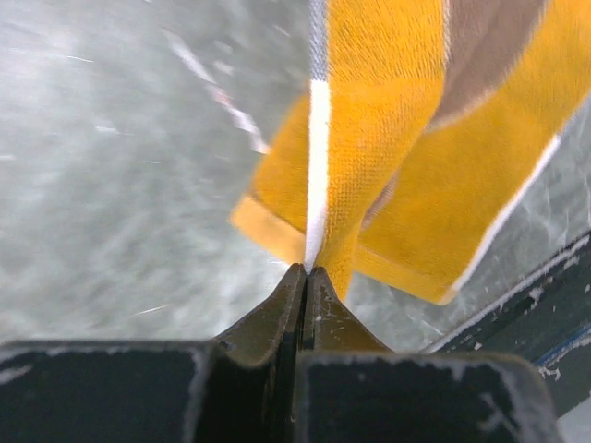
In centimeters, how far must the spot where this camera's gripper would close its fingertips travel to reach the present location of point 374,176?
4.7

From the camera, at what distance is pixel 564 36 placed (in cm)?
18.2

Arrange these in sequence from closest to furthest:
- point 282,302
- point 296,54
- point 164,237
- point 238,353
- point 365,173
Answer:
point 238,353
point 282,302
point 365,173
point 296,54
point 164,237

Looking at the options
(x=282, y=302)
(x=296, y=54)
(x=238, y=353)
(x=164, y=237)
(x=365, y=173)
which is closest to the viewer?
(x=238, y=353)

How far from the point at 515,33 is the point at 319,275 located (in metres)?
0.154

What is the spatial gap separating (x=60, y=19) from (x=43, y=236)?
0.097m

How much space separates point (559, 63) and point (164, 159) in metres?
0.197

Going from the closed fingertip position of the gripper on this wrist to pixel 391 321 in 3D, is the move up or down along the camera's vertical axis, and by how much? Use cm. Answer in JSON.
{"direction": "down", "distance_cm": 4.1}

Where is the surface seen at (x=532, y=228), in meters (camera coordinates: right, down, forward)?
(0.137, 0.004, 0.219)

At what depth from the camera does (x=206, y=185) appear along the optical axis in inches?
7.73

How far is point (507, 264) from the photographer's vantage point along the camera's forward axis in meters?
0.225

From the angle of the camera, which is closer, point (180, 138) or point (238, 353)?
point (238, 353)

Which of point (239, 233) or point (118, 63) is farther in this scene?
point (239, 233)

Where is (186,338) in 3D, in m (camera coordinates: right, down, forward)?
(-0.060, 0.065, 0.224)

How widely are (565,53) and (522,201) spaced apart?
7.7cm

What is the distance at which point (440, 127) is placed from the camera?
19.3 centimetres

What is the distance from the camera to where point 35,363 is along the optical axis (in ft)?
0.114

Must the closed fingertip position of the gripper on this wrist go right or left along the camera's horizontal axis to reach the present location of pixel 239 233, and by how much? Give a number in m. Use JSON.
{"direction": "left", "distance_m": 0.034}

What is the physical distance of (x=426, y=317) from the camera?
0.765 ft

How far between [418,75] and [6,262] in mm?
211

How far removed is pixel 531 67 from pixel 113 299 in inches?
9.49

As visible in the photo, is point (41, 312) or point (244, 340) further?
point (41, 312)

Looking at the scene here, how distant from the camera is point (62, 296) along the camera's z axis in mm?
210

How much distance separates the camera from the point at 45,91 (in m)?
0.177

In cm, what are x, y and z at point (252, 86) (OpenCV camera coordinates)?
(-1.9, -6.1, 18.2)

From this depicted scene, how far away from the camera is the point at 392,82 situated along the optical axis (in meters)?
0.161

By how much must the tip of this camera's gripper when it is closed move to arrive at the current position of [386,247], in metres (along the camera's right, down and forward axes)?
(0.043, -0.004, 0.063)
